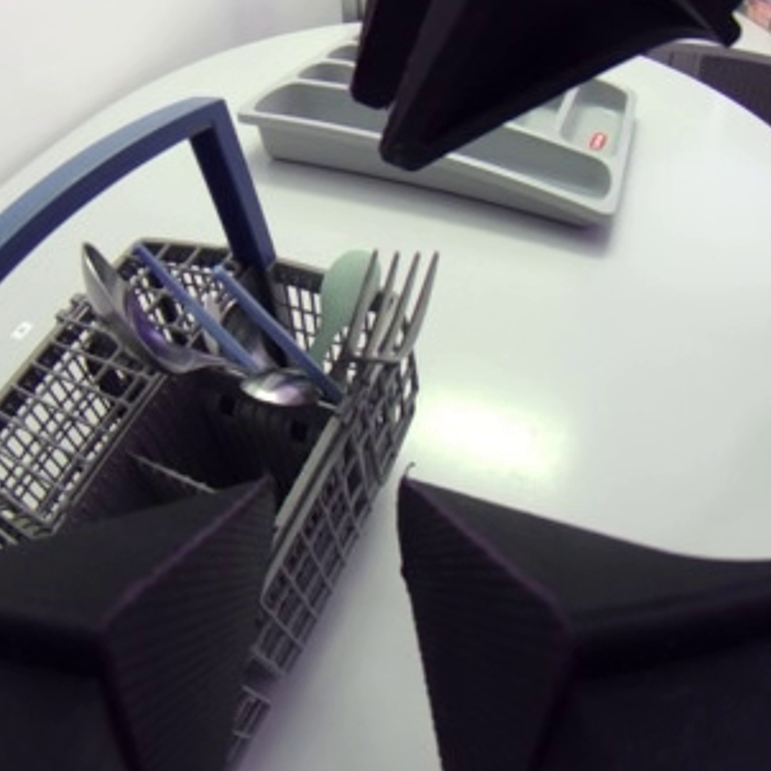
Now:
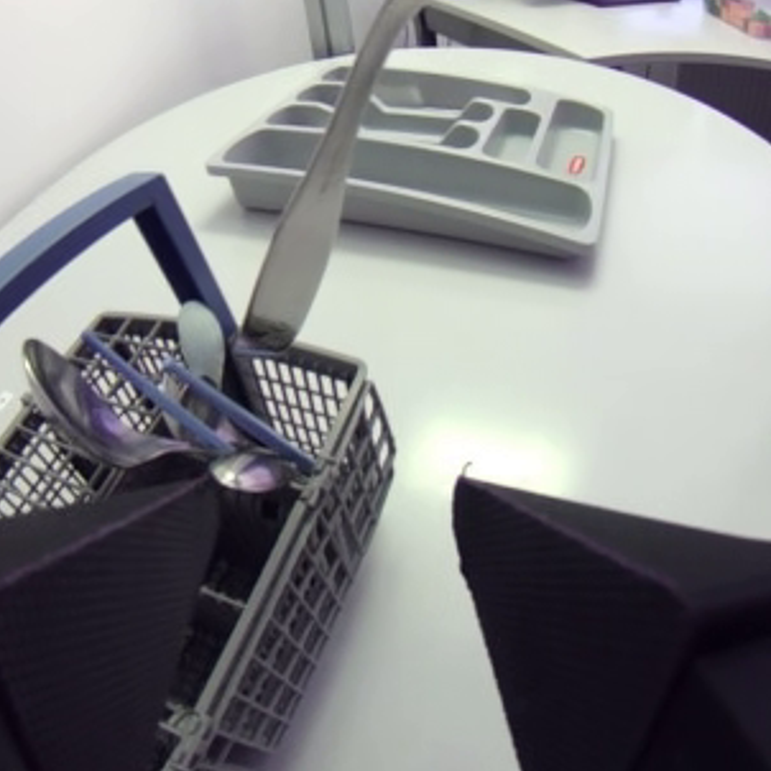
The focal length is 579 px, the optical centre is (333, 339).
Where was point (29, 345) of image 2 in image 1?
[89, 248]
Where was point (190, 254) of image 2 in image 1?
[241, 178]
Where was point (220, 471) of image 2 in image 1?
[252, 388]
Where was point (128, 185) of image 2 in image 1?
[187, 107]
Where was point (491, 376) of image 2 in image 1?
[507, 331]
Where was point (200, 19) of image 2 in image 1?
out of view
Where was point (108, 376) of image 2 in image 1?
[148, 293]
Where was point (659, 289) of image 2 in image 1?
[672, 265]
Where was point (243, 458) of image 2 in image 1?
[274, 377]
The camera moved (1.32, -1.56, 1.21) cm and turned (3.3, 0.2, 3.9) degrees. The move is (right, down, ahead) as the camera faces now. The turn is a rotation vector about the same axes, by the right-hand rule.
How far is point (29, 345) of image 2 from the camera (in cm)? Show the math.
Same point in image 1: (89, 248)
Lens distortion: too large to triangulate
Estimated depth ≈ 15.8 cm
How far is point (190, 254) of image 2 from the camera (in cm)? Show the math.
Same point in image 1: (241, 178)
Lens distortion: small
Without the rotation = (241, 178) rotated by (-3.3, -0.2, -3.9) degrees = (231, 220)
Parallax in x = 231 - 190 = 41 px
Pixels from centre = 231 - 333 = -102 px
Depth = (focal length · move right - pixels from centre · move ahead) / parallax = (579 · 1.32 - (-102) · 1.21) / 41 = (764.28 - (-123.42)) / 41 = 887.7 / 41 = 21.7 cm
